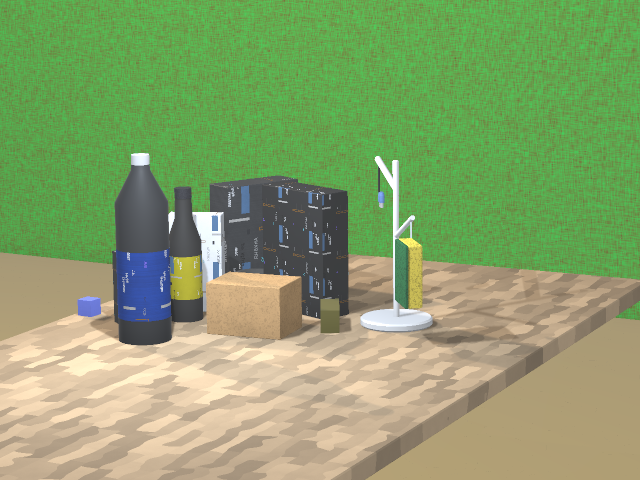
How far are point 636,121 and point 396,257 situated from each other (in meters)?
3.208

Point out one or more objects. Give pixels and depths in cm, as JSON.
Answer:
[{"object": "box", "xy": [308, 240], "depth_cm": 336.3}, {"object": "block", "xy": [330, 315], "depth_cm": 326.0}]

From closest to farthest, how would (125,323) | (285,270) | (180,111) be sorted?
1. (125,323)
2. (285,270)
3. (180,111)

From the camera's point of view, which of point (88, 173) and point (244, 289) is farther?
point (88, 173)

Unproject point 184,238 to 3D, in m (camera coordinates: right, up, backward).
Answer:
(-0.232, 0.003, -3.330)

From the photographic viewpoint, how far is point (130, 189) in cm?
316.6

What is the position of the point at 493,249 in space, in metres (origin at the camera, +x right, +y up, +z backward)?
(0.587, -0.032, -6.573)

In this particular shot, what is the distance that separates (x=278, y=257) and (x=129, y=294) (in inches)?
13.63

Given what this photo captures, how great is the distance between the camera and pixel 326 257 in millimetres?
3347

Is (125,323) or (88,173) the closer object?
(125,323)

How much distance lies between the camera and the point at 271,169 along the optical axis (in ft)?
22.786

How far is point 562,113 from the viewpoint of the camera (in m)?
6.367

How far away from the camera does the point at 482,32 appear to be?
6.456 meters

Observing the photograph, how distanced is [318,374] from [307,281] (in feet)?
1.319

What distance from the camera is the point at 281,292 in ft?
10.550

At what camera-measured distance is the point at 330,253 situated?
131.95 inches

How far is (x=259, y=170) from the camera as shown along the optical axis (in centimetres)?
697.0

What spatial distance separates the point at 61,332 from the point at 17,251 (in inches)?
170.99
